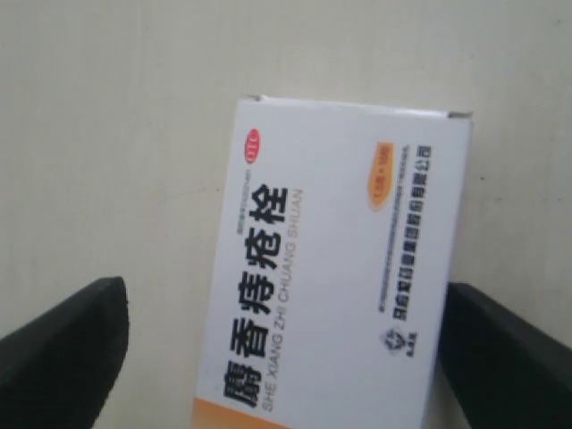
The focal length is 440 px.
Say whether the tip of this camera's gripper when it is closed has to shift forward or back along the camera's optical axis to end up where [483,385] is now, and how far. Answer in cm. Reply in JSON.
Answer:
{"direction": "back", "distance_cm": 2.2}

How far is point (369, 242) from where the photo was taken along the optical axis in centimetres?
10.6

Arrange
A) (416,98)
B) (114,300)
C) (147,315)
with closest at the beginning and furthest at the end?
1. (114,300)
2. (416,98)
3. (147,315)

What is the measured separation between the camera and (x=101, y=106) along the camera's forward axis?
0.171 m

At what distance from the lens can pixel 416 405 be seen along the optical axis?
0.330 feet

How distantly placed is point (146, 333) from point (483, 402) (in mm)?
114

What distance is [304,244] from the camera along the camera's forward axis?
110mm

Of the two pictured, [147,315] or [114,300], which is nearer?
[114,300]

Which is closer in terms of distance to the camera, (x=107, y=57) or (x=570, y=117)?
(x=570, y=117)

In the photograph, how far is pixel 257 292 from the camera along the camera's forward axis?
114 mm

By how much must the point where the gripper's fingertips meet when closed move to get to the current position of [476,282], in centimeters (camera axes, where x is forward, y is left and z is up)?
(0.7, -5.3, 0.7)

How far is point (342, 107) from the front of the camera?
0.110 meters

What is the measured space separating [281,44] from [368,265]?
0.083 m

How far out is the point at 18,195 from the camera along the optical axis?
7.22 inches

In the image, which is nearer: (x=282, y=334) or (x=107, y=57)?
(x=282, y=334)

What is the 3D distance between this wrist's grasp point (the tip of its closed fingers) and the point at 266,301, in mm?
10

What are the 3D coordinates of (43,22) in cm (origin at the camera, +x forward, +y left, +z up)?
(18.2, 9.9, 7.0)

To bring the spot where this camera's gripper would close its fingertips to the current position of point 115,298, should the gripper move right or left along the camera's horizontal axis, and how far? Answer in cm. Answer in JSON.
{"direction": "left", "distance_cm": 4.4}

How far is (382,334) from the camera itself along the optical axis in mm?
104

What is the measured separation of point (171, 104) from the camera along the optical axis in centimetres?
16.1

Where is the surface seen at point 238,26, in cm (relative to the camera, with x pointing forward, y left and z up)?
(15.4, 1.6, 5.9)

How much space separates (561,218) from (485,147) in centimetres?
2.7

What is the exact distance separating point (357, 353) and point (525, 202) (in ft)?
0.210

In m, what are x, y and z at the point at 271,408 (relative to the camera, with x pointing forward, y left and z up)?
(0.111, 0.003, -0.053)

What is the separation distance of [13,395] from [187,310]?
8.6 cm

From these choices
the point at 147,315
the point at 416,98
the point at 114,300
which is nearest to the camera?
the point at 114,300

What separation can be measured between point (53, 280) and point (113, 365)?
0.269ft
